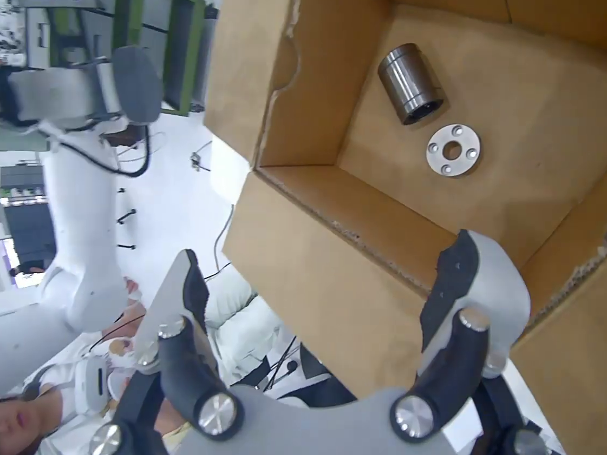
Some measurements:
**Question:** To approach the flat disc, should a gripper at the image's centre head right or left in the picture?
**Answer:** right

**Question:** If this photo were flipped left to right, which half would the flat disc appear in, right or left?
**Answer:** left

